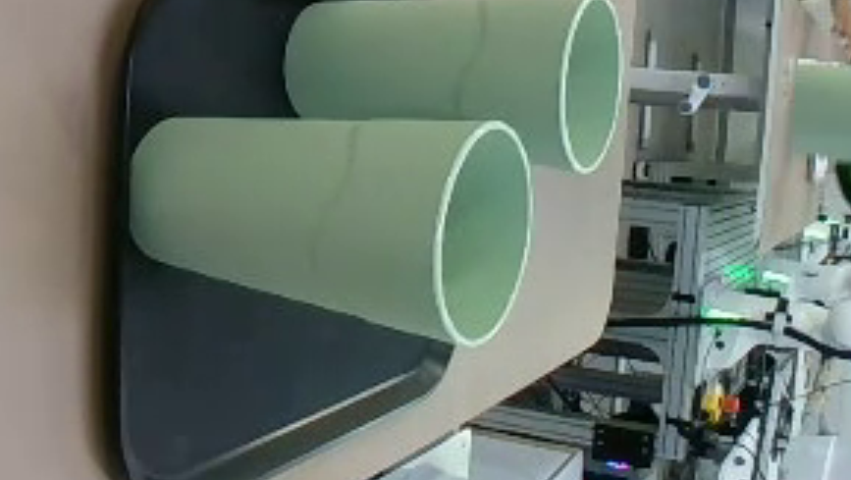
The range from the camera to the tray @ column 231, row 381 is 52.3 cm.
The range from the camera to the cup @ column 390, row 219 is 37.3 cm.
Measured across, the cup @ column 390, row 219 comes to 7.1 cm.
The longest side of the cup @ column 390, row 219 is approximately 17.0 cm.
